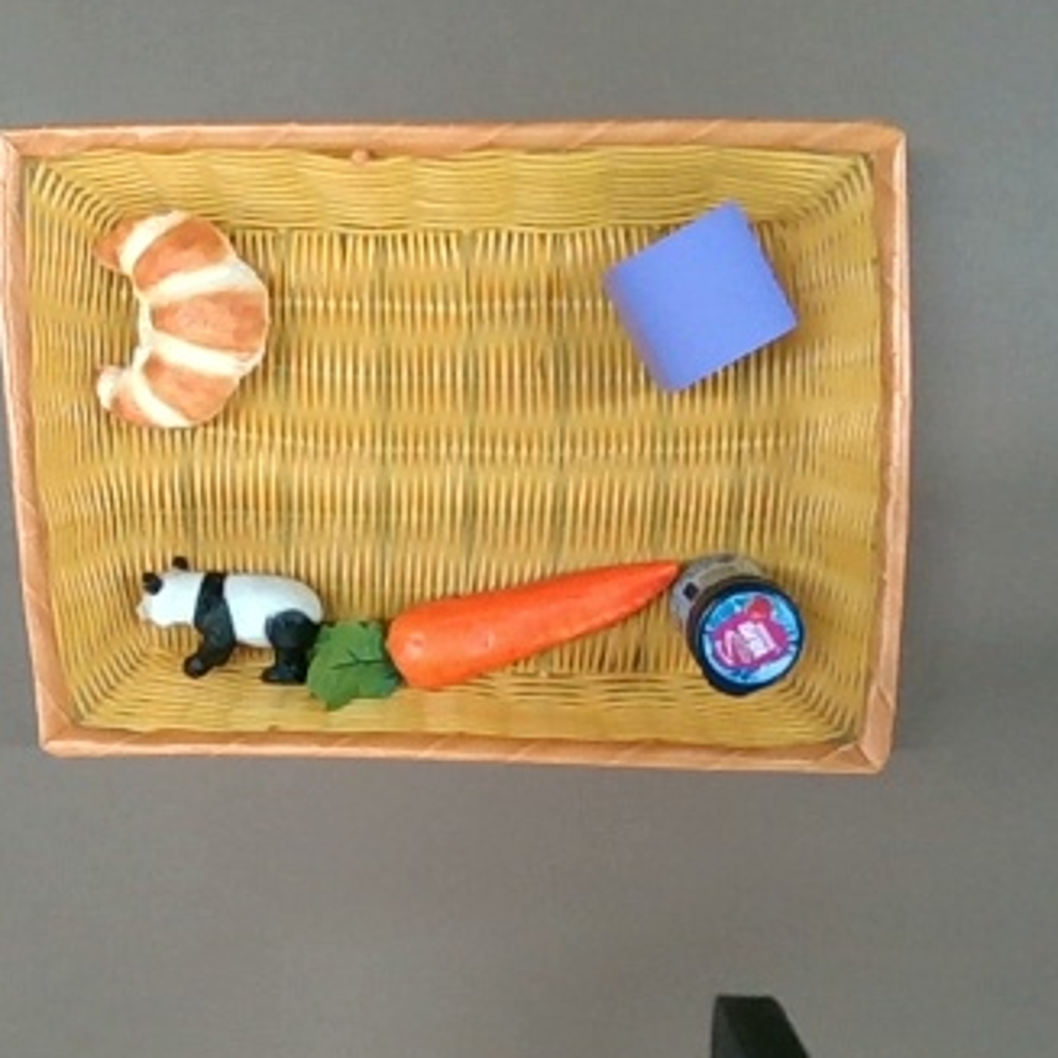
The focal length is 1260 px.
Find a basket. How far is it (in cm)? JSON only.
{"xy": [451, 428], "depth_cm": 61.0}
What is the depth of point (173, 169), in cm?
56.0
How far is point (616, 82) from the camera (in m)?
0.583
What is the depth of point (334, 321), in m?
0.606
